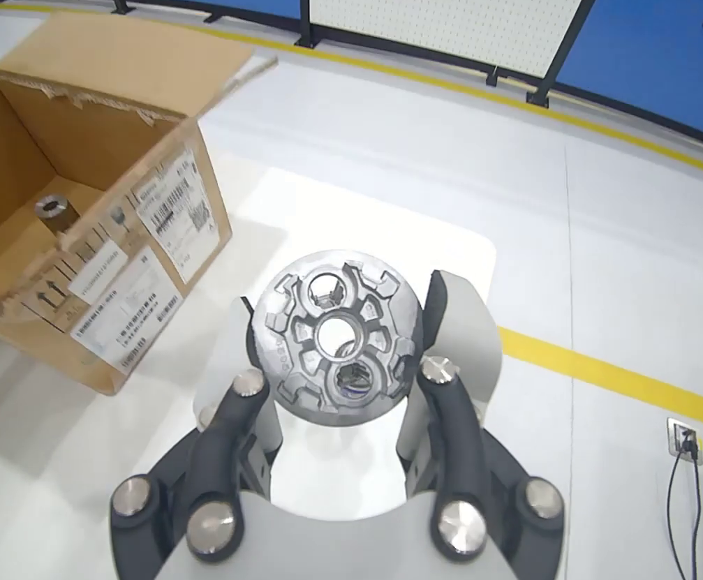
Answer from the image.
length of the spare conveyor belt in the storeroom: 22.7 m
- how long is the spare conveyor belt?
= 22.7 m
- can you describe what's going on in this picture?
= a two-fingered gripper is holding a round grey metal part with several holes in it. to the left is an open cardboard box with labels on its side and a metal piece inside. the floor is pale with yellow lines, and there's a dark-framed barrier with blue and white panels at the back.
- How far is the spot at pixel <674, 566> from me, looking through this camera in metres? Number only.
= 0.76
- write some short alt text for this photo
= a robot gripper holding a round metal part beside an open cardboard box.
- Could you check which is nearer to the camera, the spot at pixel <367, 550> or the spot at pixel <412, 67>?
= spot at pixel <367, 550>
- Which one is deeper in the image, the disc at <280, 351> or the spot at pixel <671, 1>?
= spot at pixel <671, 1>
